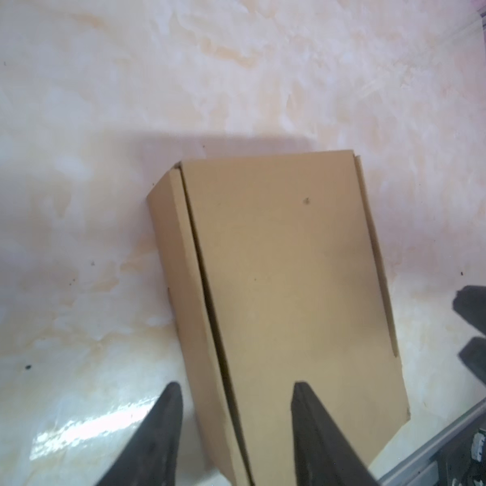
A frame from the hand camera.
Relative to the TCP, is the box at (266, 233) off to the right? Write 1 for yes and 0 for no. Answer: 1
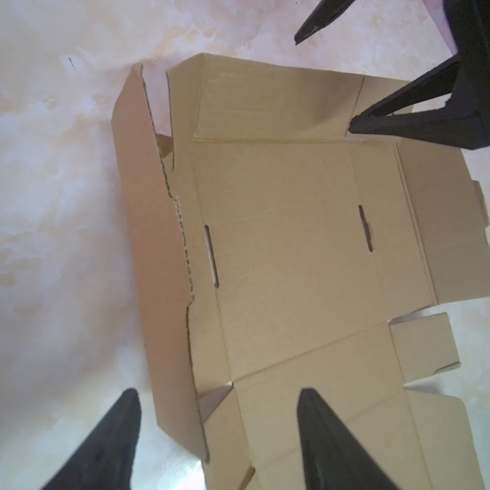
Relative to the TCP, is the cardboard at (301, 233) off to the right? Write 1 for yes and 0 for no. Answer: 1
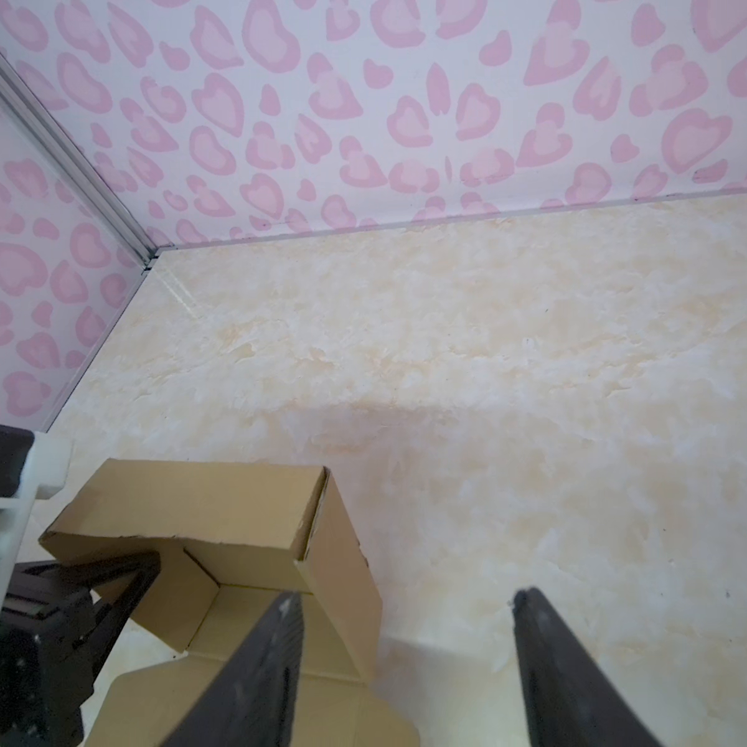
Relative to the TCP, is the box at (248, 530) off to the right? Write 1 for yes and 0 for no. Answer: 0
